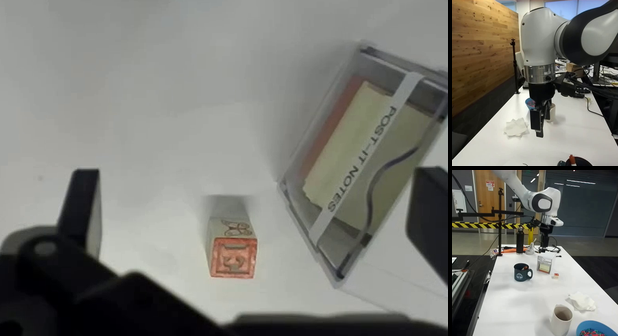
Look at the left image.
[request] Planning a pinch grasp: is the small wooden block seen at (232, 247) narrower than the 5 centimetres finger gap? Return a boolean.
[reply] true
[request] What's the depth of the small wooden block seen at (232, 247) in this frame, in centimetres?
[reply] Roughly 39.1 centimetres.
